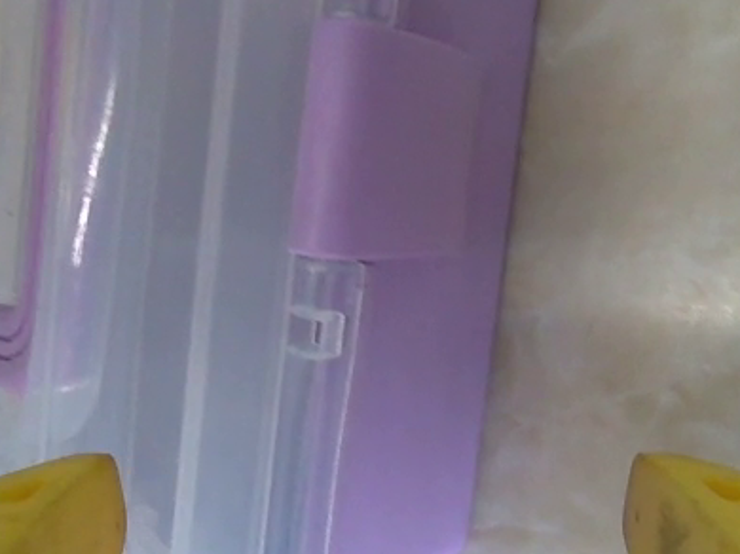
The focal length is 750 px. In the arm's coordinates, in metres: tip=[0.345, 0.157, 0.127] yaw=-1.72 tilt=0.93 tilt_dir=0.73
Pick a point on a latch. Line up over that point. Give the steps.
Latch: at (380, 135)
Going straight down, the gripper lands at: (726, 386)
Offset right in the picture ≈ -0.040 m
Offset up in the picture ≈ 0.056 m
Picture right, in the arm's axes = (cos(yaw), sin(yaw)) = (cos(-1.72), sin(-1.72)) = (-0.149, -0.989)
Picture up, in the arm's axes = (-sin(yaw), cos(yaw)) = (0.989, -0.149)
Move = offset right × picture right + offset up × picture up = -0.040 × (-0.149, -0.989) + 0.056 × (0.989, -0.149) = (0.061, 0.031) m
New position = tip + move = (0.345, 0.157) + (0.061, 0.031) = (0.406, 0.188) m
Length of the move = √(0.061² + 0.031²) = 0.068 m
Lined up before moving (within 0.02 m)? 0.068 ≥ 0.02, so no
